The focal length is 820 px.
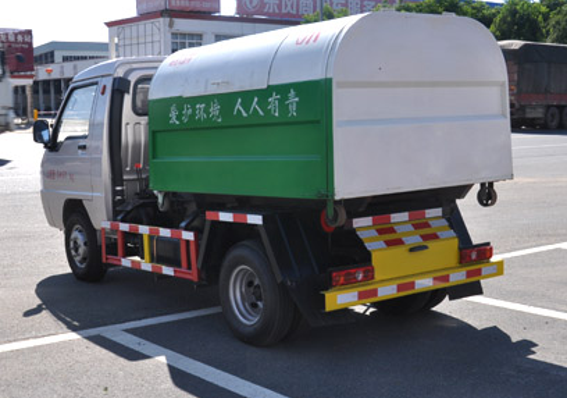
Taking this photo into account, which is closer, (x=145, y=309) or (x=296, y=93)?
(x=296, y=93)

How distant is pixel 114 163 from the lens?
7.69m

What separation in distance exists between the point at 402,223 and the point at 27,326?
10.3 feet

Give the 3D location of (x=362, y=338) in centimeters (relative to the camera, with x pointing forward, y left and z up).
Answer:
(618, -59, -105)

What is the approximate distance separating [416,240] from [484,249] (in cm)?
69

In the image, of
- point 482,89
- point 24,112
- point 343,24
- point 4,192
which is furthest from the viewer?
point 24,112

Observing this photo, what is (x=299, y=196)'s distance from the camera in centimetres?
553

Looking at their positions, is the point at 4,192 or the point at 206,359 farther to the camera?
the point at 4,192

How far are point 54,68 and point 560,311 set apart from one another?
66343mm

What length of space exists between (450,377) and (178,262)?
2.53 meters

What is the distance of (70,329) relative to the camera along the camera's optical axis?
6.56 m

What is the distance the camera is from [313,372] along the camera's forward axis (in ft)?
17.7

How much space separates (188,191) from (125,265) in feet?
3.91

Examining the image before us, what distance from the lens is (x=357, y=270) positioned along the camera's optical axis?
5.62 metres

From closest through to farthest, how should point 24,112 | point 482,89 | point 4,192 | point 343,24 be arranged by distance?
point 343,24 < point 482,89 < point 4,192 < point 24,112

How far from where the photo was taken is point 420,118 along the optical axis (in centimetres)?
591

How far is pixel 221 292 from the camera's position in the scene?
624 cm

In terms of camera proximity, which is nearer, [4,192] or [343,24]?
[343,24]

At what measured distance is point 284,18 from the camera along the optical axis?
2765 inches

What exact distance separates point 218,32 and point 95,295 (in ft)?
199

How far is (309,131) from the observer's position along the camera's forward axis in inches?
214

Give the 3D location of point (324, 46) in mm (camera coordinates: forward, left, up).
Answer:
(5374, -270, 1003)

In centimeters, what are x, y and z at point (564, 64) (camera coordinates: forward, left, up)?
(3769, -1295, 617)
